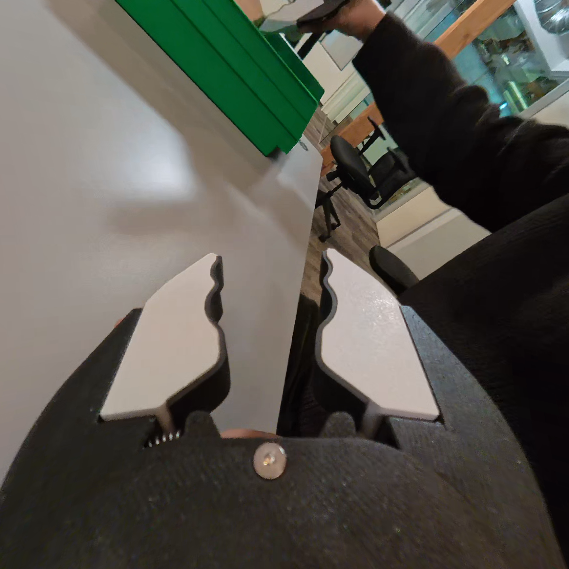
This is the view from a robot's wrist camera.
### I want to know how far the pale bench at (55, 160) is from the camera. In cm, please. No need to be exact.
approximately 16 cm

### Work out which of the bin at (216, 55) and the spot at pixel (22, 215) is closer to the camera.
the spot at pixel (22, 215)

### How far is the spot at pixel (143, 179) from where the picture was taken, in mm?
approximately 204 mm

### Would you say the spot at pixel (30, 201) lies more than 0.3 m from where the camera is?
no

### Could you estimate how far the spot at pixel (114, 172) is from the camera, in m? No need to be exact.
approximately 0.19 m

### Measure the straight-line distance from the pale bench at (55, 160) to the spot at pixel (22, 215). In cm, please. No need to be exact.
approximately 5 cm

